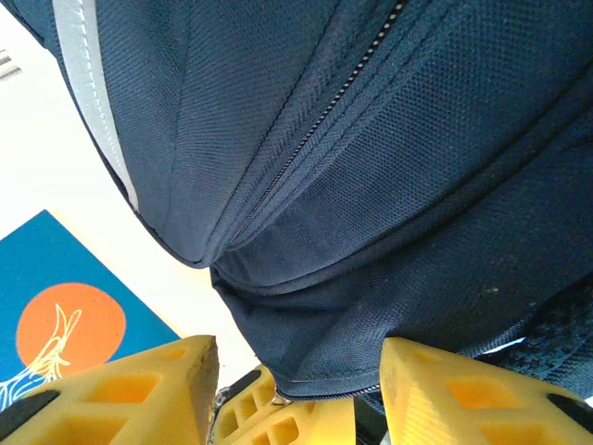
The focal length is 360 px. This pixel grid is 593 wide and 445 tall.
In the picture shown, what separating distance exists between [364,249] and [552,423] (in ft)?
0.175

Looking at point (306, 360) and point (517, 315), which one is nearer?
point (517, 315)

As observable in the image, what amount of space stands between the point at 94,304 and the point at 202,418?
66.6 cm

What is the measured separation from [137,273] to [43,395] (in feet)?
2.215

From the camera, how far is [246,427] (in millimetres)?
159

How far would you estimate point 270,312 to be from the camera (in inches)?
5.60

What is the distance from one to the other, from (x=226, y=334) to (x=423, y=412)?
2.339 ft

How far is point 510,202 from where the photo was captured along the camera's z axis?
75mm

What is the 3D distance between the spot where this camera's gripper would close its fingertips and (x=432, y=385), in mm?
37

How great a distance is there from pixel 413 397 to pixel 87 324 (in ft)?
2.299

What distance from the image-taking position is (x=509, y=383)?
0.066 meters

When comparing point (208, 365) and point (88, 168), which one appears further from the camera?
point (88, 168)

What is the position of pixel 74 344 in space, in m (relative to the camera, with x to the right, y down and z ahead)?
(-0.378, 0.213, 0.621)

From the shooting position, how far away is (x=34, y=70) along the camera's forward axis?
0.602 meters

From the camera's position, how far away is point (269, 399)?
6.49 inches

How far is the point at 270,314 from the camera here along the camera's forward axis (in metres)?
0.142

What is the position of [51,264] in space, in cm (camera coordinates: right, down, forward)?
(-42.4, 7.6, 63.0)

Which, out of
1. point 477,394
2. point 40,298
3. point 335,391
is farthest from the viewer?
point 40,298

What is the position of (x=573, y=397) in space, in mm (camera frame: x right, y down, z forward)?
(48, 30, 62)

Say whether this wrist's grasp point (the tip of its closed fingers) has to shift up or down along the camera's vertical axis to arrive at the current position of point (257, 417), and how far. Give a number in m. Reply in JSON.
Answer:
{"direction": "down", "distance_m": 0.053}

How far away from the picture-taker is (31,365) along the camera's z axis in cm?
59.1

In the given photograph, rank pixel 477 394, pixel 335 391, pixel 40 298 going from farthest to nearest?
pixel 40 298 > pixel 335 391 > pixel 477 394

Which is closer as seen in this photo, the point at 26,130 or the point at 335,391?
the point at 335,391

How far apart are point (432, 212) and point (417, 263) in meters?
0.013

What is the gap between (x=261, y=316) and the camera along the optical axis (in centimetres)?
14.6

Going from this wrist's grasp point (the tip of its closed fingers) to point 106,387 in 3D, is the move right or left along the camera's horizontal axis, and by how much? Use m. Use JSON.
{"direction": "left", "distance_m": 0.037}

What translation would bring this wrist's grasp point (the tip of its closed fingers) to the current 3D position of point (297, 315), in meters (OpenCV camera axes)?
(0.000, -0.001, 0.034)
